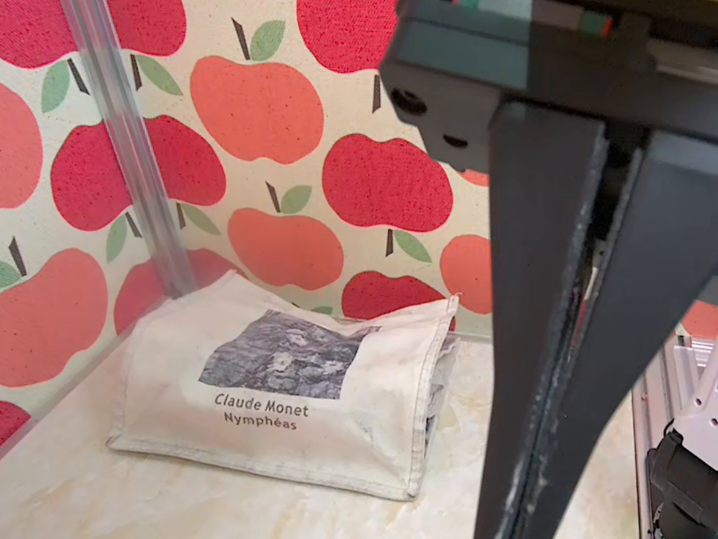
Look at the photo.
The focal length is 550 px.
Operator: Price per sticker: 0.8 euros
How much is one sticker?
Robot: 0.8 euros
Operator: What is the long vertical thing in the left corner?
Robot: A clear plastic strip
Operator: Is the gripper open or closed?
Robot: The gripper looks closed, with its two dark fingers close together.
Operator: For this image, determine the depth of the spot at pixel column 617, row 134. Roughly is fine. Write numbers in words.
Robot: eighty-seven millimetres
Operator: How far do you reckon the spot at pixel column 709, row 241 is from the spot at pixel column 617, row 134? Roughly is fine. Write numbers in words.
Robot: twenty-three millimetres
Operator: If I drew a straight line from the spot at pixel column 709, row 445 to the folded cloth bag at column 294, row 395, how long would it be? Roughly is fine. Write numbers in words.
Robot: four hundred eighteen millimetres
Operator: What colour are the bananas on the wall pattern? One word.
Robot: Apples
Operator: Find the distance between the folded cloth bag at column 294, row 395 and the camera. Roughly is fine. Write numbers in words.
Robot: six hundred twenty-six millimetres
